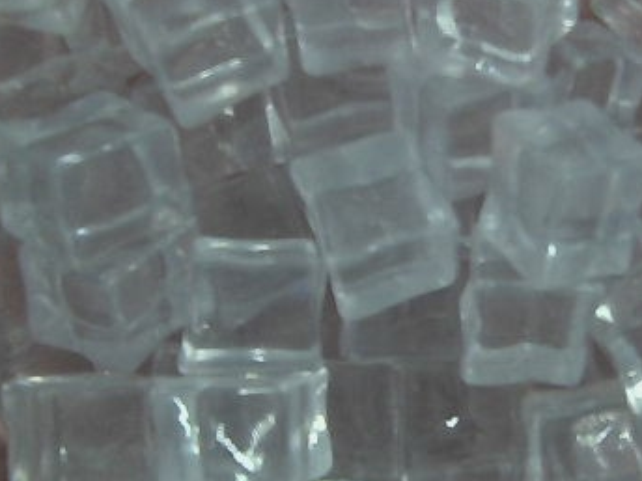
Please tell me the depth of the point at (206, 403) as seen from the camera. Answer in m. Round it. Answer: 0.15 m
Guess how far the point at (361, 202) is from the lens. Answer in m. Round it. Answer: 0.15 m
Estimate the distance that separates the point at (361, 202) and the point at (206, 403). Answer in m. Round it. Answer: 0.04 m
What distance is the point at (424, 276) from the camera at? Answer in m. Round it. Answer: 0.15 m
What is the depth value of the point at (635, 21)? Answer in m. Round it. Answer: 0.16 m
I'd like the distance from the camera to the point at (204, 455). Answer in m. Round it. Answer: 0.15 m
